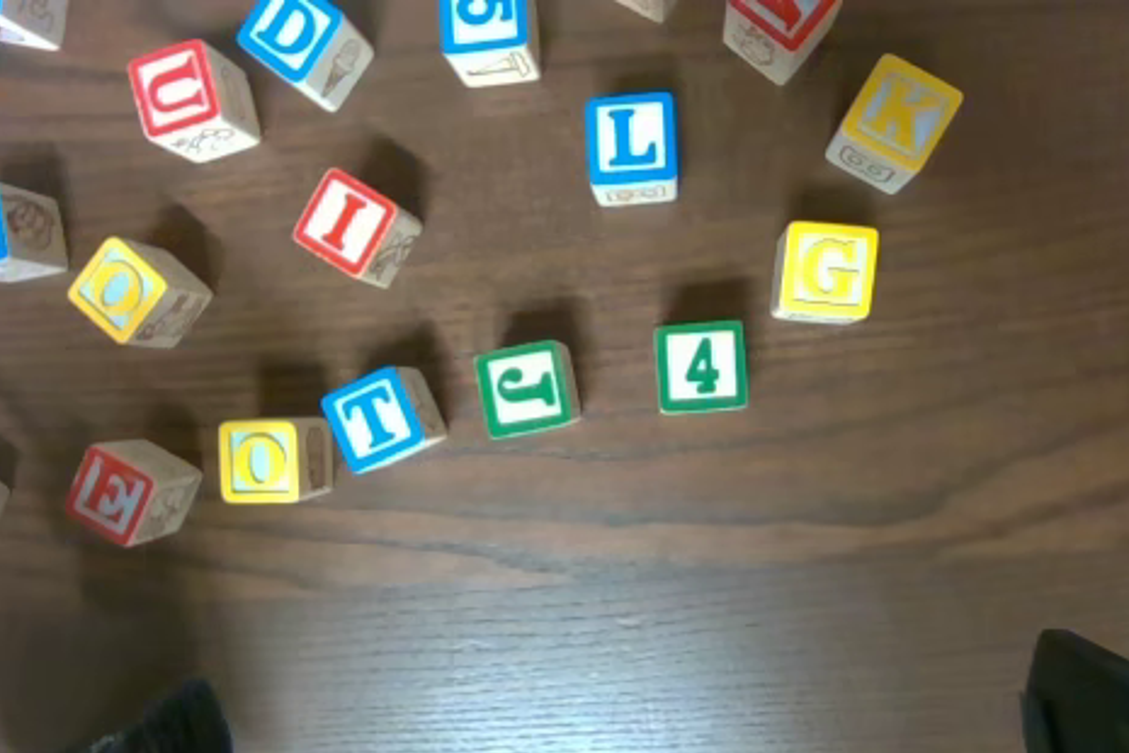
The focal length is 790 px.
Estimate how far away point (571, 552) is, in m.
0.308
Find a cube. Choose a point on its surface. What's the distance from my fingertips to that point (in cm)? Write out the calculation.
Where the fingertips would meet: pixel (599, 723), depth ≈ 9.5 cm
Cube: pixel (137, 292), depth ≈ 28.8 cm
Forward = object depth - fingertip depth = 28.8 - 9.5 = 19.3 cm
Right of the fingertips ≈ -17.0 cm
Down from the fingertips ≈ -8.7 cm
Total distance = sqrt(forward^2 + right^2 + down^2) = sqrt(19.3^2 + (-17.0)^2 + (-8.7)^2) = 27.2 cm
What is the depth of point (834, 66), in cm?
29.1
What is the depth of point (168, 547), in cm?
32.4
